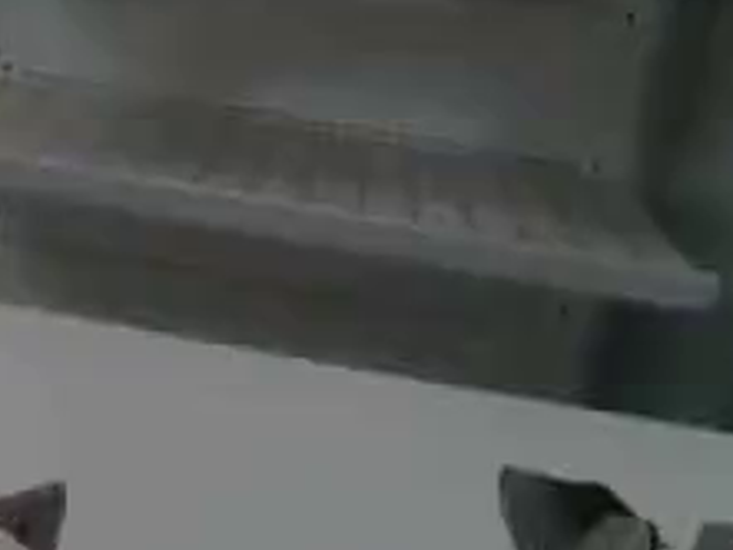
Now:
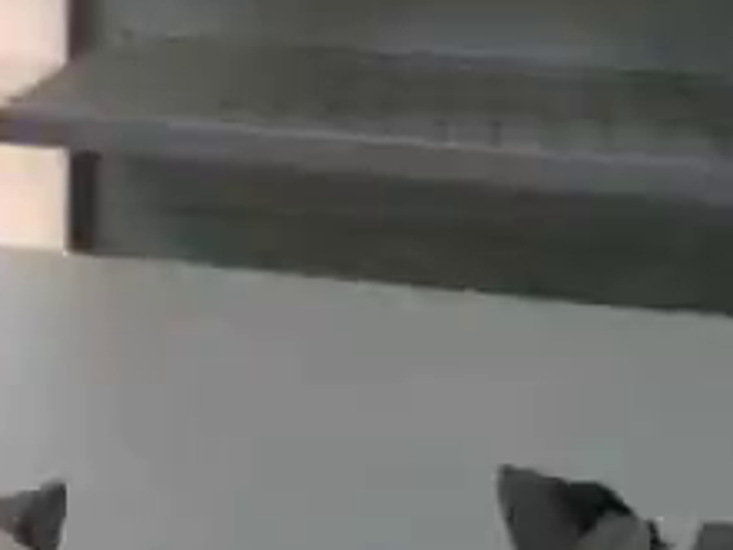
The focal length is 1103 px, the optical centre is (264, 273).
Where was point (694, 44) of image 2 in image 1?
[551, 134]
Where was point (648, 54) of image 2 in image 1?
[508, 139]
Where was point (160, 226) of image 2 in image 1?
[25, 264]
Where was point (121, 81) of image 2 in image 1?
out of view
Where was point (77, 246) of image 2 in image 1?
out of view
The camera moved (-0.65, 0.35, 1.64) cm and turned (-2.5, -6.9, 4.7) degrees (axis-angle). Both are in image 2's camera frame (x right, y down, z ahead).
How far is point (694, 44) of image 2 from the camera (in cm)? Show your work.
In image 1: (551, 134)
Lens distortion: small
Corrected for the turn = (551, 134) rotated by (2.5, 6.9, -4.7) degrees = (685, 48)
Disparity in x = 685 - 694 = -9 px, too small to triangulate
Depth by eye ≈ 136.8 cm
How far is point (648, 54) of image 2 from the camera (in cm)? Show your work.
In image 1: (508, 139)
Lens distortion: small
Corrected for the turn = (508, 139) rotated by (2.5, 6.9, -4.7) degrees = (639, 58)
Disparity in x = 639 - 648 = -9 px, too small to triangulate
Depth by eye ≈ 138.6 cm
